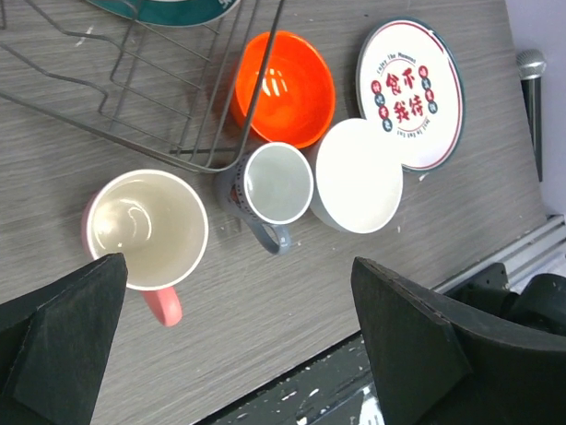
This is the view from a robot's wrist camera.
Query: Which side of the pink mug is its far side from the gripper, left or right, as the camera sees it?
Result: left
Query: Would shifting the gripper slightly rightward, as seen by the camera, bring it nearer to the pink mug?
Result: no
